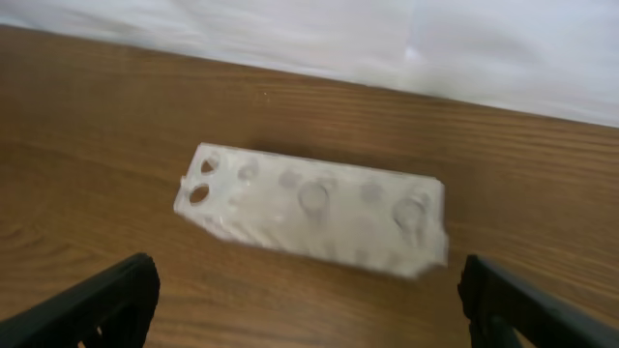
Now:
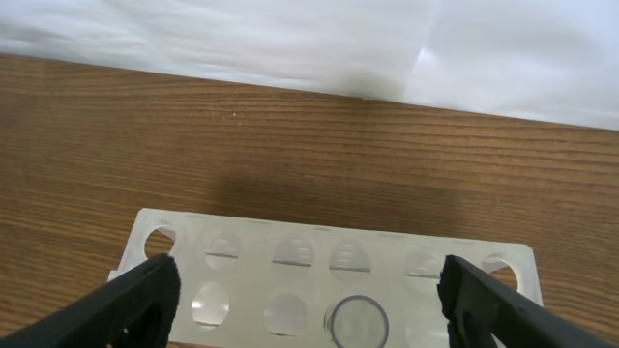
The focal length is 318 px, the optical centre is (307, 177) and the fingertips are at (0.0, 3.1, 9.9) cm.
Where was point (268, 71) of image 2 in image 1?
[293, 61]
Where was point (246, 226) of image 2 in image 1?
[263, 158]
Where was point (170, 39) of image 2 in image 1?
[220, 34]
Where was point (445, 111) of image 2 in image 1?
[431, 98]
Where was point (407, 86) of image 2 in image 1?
[400, 78]
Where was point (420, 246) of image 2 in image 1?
[370, 176]
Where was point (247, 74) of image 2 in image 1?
[277, 63]
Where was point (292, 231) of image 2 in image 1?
[293, 163]
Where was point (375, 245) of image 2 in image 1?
[342, 174]
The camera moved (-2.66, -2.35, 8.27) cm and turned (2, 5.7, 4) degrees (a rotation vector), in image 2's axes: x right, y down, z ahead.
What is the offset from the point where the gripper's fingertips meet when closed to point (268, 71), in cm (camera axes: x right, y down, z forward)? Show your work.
Match in image 1: (293, 61)
Lens distortion: small
With the camera's turn undone = (293, 61) rotated by (-2, -5.7, -4) degrees = (254, 75)
Shift in x = 254 - 268 = -14 px
Pixels from centre = 254 - 307 = -53 px
Depth = (focal length × move right - pixels from centre × move ahead) / shift = (318 × (-2.66) - (-53) × 8.27) / (-14) = (-845.88 - (-438.31)) / (-14) = -407.57 / (-14) = 29.1 cm
Right of the camera = (x - centre x) × depth / focal length = (268 - 307) × 29.1 / 318 = -3.6 cm
Down from the camera = (y - centre y) × depth / focal length = (71 - 177) × 29.1 / 318 = -9.7 cm
Offset = (right, down, depth) - fingertips = (-3.6, -9.7, 29.1) - (0.0, 3.1, 9.9) = (-3.6, -12.8, 19.2) cm
If I closed now, would that point be between the fingertips? no
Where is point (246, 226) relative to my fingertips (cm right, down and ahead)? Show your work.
Match in image 1: (263, 158)
Lens distortion: small
With the camera's turn undone = (263, 158) rotated by (-2, -5.7, -4) degrees = (229, 173)
Shift in y = 173 - 226 = -53 px
Pixels from centre = 173 - 177 = -4 px
Depth = (focal length × move down - pixels from centre × move ahead) / shift = (318 × (-2.35) - (-4) × 8.27) / (-53) = (-747.3 - (-33.08)) / (-53) = -714.22 / (-53) = 13.5 cm
Right of the camera = (x - centre x) × depth / focal length = (246 - 307) × 13.5 / 318 = -2.6 cm
Down from the camera = (y - centre y) × depth / focal length = (226 - 177) × 13.5 / 318 = 2.1 cm
Offset = (right, down, depth) - fingertips = (-2.6, 2.1, 13.5) - (0.0, 3.1, 9.9) = (-2.6, -1.0, 3.6) cm
If I closed now, would that point be between the fingertips? no
